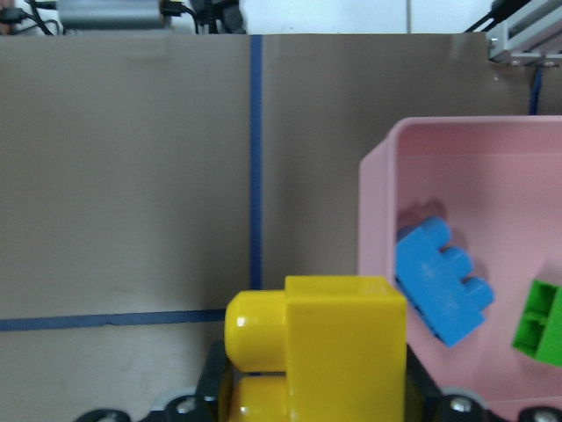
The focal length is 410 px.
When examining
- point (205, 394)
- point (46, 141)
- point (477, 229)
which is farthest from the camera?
point (477, 229)

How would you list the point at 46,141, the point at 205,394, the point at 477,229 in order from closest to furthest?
the point at 205,394 → the point at 46,141 → the point at 477,229

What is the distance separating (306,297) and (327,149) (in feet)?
0.724

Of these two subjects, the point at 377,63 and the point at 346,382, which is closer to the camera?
the point at 346,382

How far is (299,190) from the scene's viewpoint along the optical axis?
1.093ft

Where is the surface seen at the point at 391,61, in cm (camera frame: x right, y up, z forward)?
(8.8, 12.3, 33.5)

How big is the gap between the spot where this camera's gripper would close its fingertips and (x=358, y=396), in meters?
0.034

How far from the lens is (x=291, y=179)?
33.3 cm

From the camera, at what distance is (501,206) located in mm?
346

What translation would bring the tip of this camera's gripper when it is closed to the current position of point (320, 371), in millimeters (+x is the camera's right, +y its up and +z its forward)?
(0, 8, -32)

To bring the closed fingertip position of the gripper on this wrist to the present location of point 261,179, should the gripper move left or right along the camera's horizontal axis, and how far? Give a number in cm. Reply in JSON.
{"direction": "left", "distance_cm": 3.1}

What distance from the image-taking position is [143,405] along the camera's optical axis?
33.2cm

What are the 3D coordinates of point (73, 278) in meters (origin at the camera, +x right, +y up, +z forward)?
(-0.168, -0.054, 0.322)

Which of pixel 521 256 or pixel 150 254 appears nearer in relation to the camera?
pixel 150 254

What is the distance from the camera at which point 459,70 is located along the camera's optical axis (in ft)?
1.117

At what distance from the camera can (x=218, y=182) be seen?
1.076ft

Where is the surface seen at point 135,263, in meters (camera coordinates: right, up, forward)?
(-0.120, -0.043, 0.326)

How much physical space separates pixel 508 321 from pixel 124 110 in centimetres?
36.7

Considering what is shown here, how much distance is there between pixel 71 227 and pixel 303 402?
0.865ft

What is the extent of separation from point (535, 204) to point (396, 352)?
0.955ft

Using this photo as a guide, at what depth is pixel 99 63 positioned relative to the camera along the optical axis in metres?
0.316

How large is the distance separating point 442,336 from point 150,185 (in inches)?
9.80

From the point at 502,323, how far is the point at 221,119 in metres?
0.296

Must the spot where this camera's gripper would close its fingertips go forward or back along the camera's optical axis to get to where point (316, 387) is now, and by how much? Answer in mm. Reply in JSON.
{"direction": "back", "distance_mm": 32}

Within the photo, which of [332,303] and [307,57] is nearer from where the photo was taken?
[332,303]

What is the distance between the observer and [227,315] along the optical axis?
0.469ft

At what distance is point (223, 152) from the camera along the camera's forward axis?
0.327 metres
